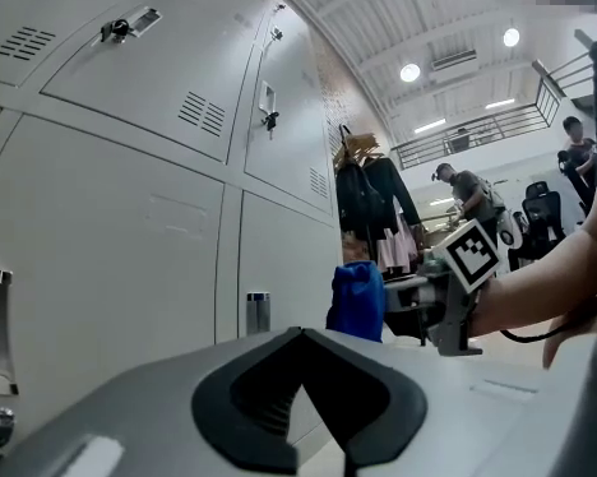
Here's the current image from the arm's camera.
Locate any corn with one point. I can't tell, because I don't see any corn.
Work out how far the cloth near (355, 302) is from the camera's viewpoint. Depth: 202 mm.
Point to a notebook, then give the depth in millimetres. There isn't a notebook in this view.
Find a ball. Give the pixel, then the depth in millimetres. I don't see any ball in this image.
